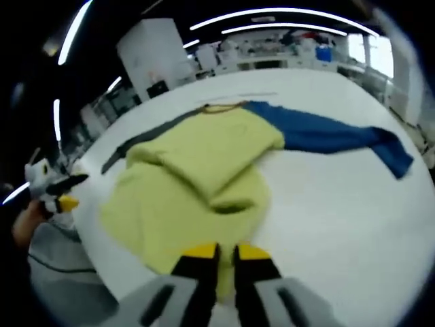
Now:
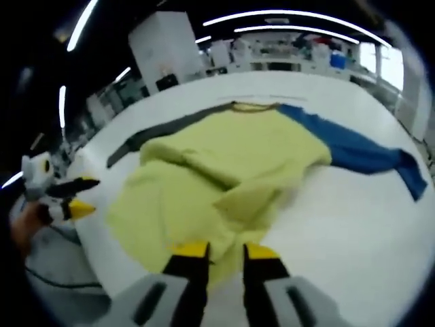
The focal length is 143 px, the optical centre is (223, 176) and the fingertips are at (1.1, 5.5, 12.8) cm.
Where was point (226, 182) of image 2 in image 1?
[188, 177]
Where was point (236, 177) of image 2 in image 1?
[195, 172]
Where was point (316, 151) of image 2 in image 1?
[269, 139]
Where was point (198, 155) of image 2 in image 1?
[167, 154]
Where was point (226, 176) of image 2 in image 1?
[187, 171]
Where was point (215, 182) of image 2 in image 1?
[181, 178]
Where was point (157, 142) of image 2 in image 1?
[139, 146]
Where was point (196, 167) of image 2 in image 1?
[166, 165]
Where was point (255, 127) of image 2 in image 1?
[218, 125]
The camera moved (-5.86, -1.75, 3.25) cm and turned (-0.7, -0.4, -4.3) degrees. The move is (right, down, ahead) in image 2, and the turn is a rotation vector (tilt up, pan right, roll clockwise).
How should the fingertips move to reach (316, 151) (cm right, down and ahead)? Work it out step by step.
Match in image 1: (269, 139)
Lens distortion: too large to triangulate
Depth by eye ≈ 17.5 cm
Right of the camera ≈ 13.6 cm
Down from the camera ≈ -3.6 cm
From the fingertips = (right, down, depth) - fingertips = (13.6, -3.6, 17.5) - (1.1, 5.5, 12.8) = (12.5, -9.1, 4.7) cm
Between the fingers? no
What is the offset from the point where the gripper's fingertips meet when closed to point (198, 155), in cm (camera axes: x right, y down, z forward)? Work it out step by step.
Match in image 1: (167, 154)
Lens distortion: too large to triangulate
Depth by eye ≈ 21.7 cm
Right of the camera = (x - centre x) * depth / focal length = (198 - 223) * 21.7 / 143 = -3.8 cm
Down from the camera = (y - centre y) * depth / focal length = (155 - 176) * 21.7 / 143 = -3.2 cm
From the fingertips = (right, down, depth) - fingertips = (-3.8, -3.2, 21.7) - (1.1, 5.5, 12.8) = (-4.9, -8.7, 8.9) cm
Between the fingers? no
